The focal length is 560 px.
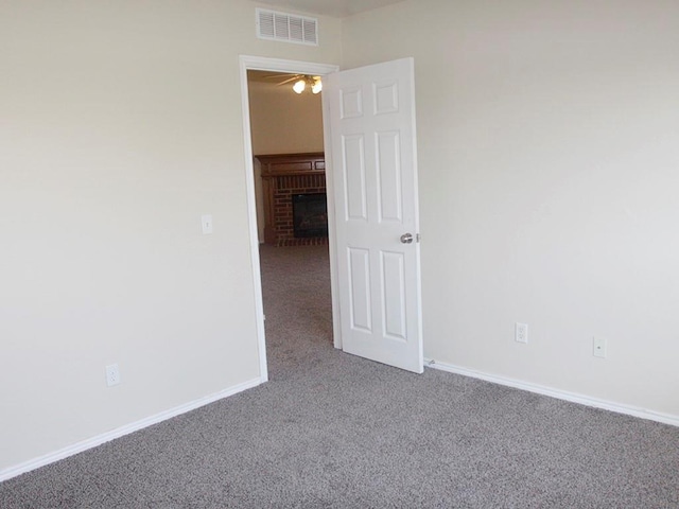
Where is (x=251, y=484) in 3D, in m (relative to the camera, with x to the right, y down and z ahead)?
(-0.40, 1.05, 2.54)

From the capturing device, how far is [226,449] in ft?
9.41

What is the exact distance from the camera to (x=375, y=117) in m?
3.67

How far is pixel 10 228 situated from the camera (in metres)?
2.62

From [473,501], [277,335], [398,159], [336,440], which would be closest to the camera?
[473,501]

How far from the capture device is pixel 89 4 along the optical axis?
279 cm

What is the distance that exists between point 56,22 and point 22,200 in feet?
2.87

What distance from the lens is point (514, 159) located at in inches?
128

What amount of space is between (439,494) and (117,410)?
5.89 feet

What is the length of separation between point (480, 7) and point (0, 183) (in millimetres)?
2741

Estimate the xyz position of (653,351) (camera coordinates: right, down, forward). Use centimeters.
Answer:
(164, 51, 291)

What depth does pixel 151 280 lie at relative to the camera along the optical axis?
3.15 m

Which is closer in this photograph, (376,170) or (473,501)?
(473,501)

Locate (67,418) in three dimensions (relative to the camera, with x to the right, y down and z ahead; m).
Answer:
(-1.41, 0.85, 2.87)

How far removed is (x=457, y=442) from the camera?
2812 mm

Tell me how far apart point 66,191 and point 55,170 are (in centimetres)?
11

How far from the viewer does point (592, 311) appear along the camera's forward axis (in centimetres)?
309

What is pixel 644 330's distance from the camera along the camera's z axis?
2918 millimetres

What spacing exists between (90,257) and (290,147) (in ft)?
23.4

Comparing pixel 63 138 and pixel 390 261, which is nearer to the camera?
pixel 63 138

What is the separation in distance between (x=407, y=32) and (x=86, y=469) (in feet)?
10.4

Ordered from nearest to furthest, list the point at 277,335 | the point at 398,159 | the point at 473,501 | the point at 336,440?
the point at 473,501 → the point at 336,440 → the point at 398,159 → the point at 277,335
